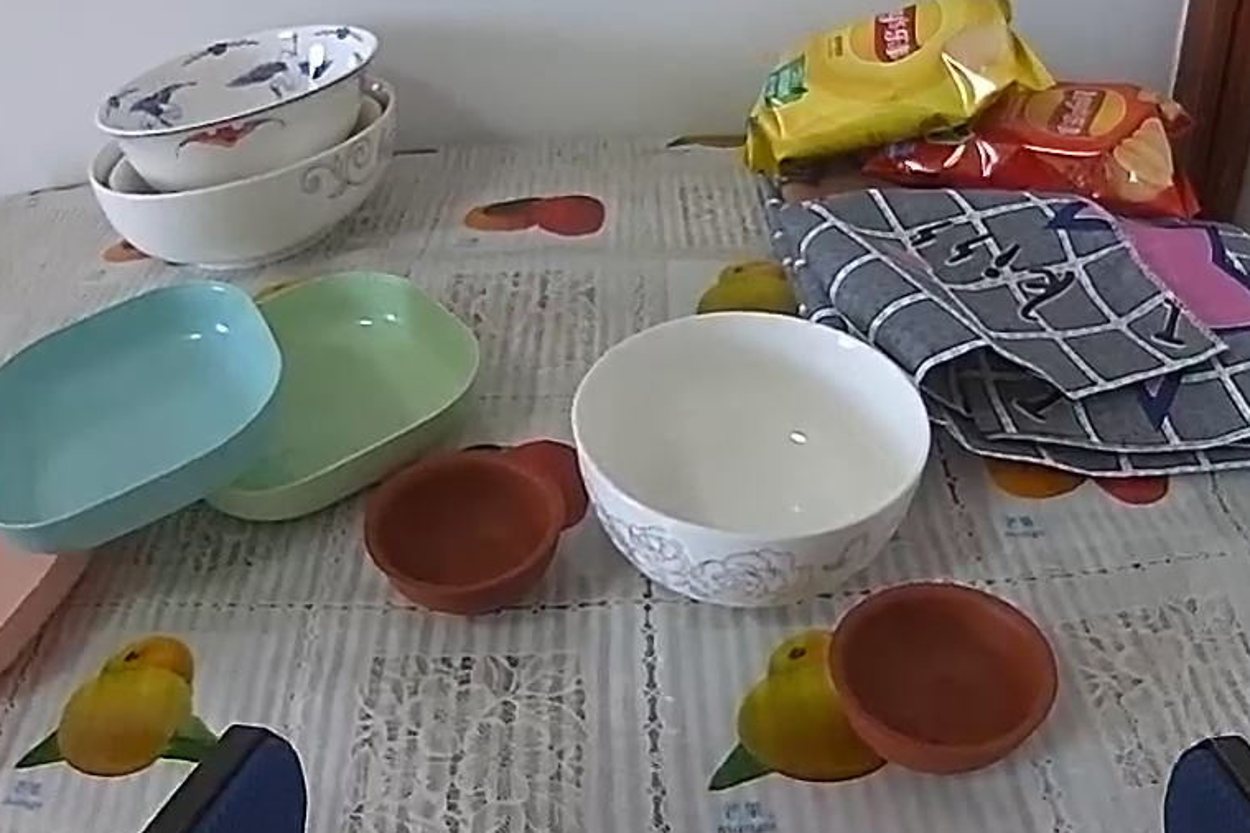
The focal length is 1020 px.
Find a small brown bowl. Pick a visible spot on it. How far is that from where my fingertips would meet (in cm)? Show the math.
Where the fingertips would meet: pixel (744, 730), depth ≈ 12.9 cm
Small brown bowl: pixel (941, 675), depth ≈ 31.7 cm
Forward = object depth − fingertip depth = 31.7 − 12.9 = 18.8 cm
Right of the fingertips ≈ 6.5 cm
Down from the fingertips ≈ 3.6 cm
Total distance = √(forward² + right² + down²) = √(18.8² + 6.5² + 3.6²) = 20.2 cm
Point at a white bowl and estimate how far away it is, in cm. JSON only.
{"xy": [748, 451], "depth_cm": 39.1}
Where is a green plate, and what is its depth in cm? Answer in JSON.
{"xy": [382, 362], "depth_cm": 46.4}
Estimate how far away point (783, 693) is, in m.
0.330
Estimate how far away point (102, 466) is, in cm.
35.9
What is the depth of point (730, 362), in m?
0.394
